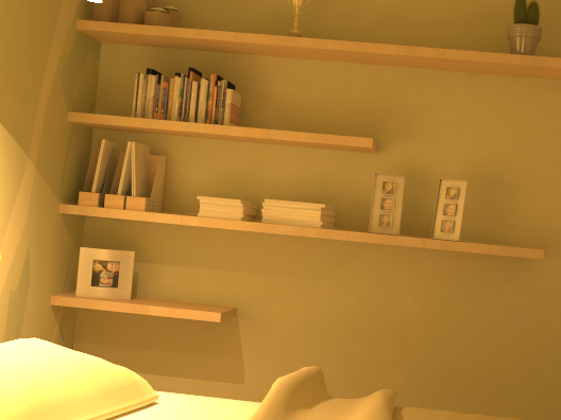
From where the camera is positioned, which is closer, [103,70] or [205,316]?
[205,316]

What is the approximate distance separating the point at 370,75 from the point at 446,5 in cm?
47

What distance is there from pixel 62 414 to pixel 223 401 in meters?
0.71

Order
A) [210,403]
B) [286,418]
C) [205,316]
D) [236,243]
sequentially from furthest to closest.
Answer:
[236,243] > [205,316] > [210,403] > [286,418]

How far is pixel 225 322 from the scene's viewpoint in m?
4.36

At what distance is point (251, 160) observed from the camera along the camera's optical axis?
4355mm

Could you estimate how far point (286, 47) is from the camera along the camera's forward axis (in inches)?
160

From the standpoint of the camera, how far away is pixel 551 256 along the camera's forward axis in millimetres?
4106

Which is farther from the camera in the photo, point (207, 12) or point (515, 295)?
point (207, 12)

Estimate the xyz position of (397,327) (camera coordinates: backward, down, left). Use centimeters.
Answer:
(-422, 53, -53)

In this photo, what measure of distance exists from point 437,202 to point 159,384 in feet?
5.04

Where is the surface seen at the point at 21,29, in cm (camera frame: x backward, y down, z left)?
(-371, -69, 97)

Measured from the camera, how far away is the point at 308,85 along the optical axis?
432 cm

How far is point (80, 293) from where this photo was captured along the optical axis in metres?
4.23

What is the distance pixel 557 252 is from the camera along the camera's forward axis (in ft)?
13.5

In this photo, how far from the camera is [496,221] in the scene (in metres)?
4.15

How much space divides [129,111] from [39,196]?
2.24ft

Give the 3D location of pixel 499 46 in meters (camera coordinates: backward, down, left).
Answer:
(-4.17, -0.74, -0.98)

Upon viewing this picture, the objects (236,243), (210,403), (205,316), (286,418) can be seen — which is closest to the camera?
(286,418)

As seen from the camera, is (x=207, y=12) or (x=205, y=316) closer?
(x=205, y=316)

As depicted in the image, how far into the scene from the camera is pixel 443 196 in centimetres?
403

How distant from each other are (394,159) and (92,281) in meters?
1.44

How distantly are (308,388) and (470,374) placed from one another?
1.40 m
